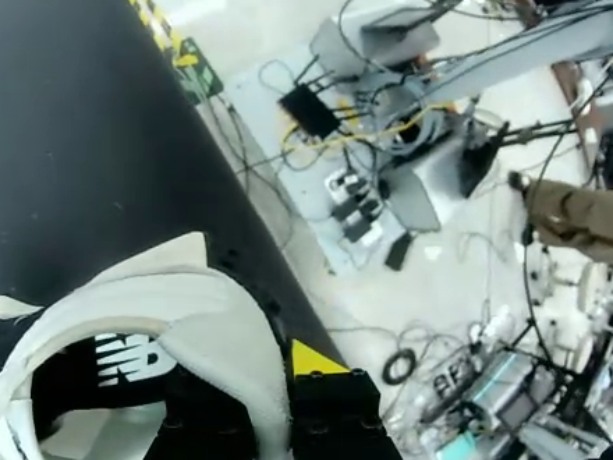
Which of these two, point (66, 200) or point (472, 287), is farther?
point (472, 287)

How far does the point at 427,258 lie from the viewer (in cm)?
125.8

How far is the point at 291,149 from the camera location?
3.069ft

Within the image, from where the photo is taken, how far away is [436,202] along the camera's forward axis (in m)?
0.86

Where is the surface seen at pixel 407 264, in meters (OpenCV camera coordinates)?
(0.441, 0.146, 1.224)

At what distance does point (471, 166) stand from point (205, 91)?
0.98 meters

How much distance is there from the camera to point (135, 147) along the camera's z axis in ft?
0.76

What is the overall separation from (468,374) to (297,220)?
133.7 centimetres

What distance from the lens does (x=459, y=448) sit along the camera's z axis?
1.30 m

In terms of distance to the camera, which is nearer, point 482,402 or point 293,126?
point 293,126

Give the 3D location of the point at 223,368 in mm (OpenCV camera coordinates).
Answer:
(-23, 39, 74)

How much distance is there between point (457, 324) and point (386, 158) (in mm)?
971

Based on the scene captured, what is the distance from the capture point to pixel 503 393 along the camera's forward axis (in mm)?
1157

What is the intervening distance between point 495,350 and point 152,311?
1978 millimetres

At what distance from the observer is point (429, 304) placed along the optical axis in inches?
50.41

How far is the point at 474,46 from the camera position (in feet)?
4.71

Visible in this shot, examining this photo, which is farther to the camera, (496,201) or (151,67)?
(496,201)
